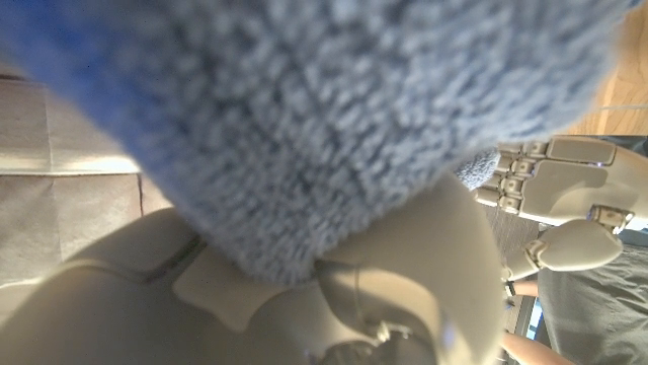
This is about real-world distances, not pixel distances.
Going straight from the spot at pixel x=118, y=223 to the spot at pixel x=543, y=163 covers 607 mm.
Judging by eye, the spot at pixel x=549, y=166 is 246 mm from the camera.
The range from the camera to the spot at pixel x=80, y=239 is 349 mm.
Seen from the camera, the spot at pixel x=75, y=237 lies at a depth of 346 mm.
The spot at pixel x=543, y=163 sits 248 mm from the camera.
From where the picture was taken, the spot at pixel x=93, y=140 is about 348 mm away.
